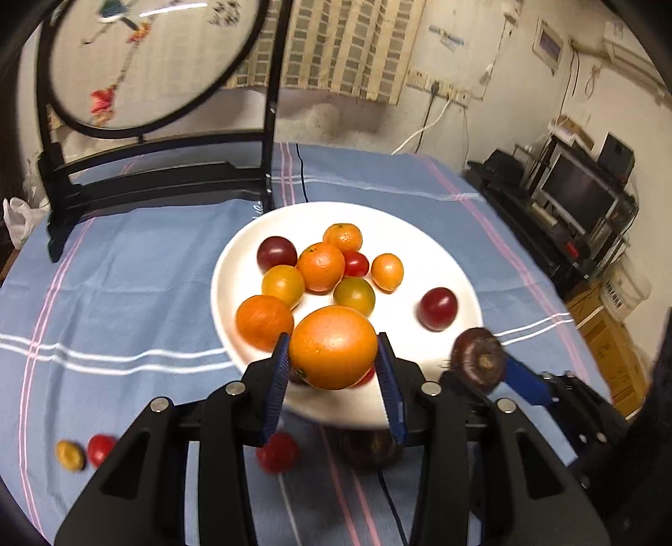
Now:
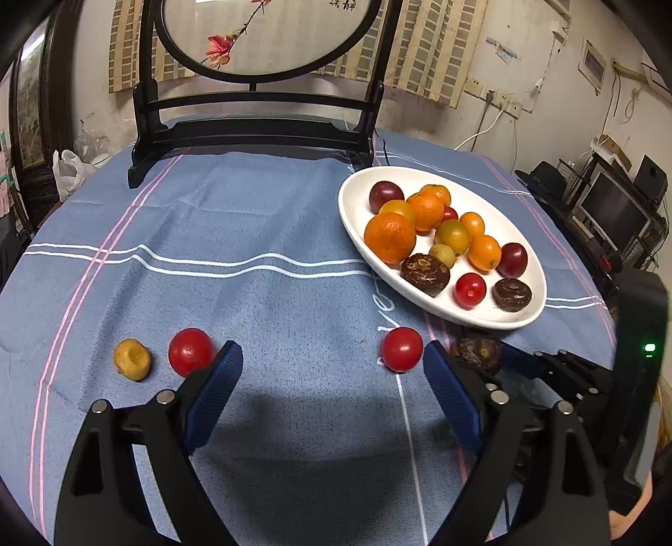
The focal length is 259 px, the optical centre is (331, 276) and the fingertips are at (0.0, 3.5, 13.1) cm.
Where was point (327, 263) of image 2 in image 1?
[209, 353]
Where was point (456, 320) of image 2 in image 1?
[331, 425]
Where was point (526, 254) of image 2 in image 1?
[455, 299]
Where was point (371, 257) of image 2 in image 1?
[245, 348]
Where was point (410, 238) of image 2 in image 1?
[279, 327]
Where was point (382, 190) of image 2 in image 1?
[270, 250]
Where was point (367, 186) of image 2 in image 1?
[255, 244]
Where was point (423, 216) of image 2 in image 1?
[315, 277]
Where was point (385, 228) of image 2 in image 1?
[249, 321]
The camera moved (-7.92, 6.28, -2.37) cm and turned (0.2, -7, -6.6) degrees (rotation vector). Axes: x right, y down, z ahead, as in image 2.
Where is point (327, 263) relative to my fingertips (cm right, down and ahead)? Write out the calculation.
Match in image 1: (209, 353)
Lens distortion: too large to triangulate
Estimated depth ≈ 22.1 cm
Right of the camera = (x - centre x) × depth / focal length = (327 - 331) × 22.1 / 259 = -0.3 cm
Down from the camera = (y - centre y) × depth / focal length = (263 - 276) × 22.1 / 259 = -1.1 cm
From the fingertips = (right, down, depth) - fingertips = (-0.3, -1.1, 22.1) - (0.0, 3.5, 13.1) = (-0.3, -4.6, 9.0) cm
Is that point where the fingertips would close? no
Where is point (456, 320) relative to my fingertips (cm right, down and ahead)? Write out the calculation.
Match in image 1: (331, 425)
Lens distortion: too large to triangulate
Estimated depth ≈ 16.8 cm
Right of the camera ≈ 8.9 cm
Down from the camera ≈ 3.1 cm
From the fingertips = (right, down, depth) - fingertips = (8.9, 3.1, 16.8) - (0.0, 3.5, 13.1) = (8.9, -0.4, 3.7) cm
Is that point where the fingertips would close? no
